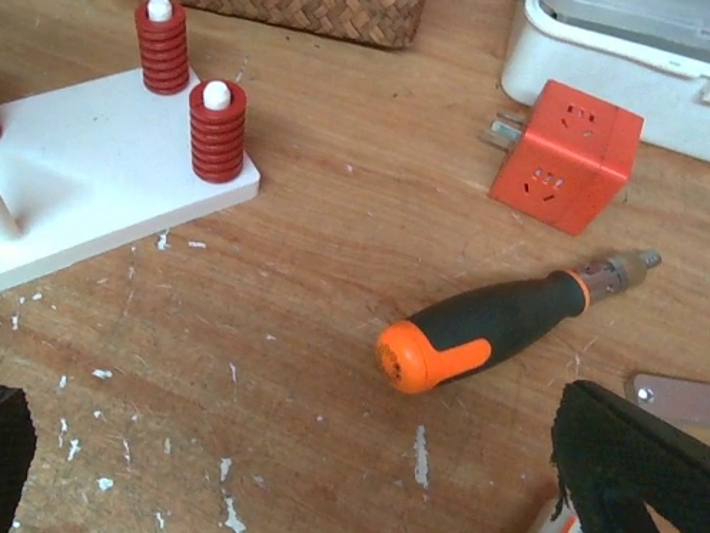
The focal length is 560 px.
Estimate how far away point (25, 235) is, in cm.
28.9
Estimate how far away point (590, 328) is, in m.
0.305
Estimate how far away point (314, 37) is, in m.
0.432
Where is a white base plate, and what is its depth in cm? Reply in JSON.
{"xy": [89, 169], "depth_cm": 31.8}
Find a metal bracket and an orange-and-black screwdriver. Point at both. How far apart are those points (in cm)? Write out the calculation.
Metal bracket: at (679, 400), depth ~ 27.6 cm
Orange-and-black screwdriver: at (471, 331), depth ~ 25.5 cm
Difference across the image ~ 11.9 cm
Depth difference = 27.6 - 25.5 = 2.1 cm
Straight-line distance = sqrt(difference across the image**2 + depth difference**2) = sqrt(11.9**2 + 2.1**2) = 12.1 cm
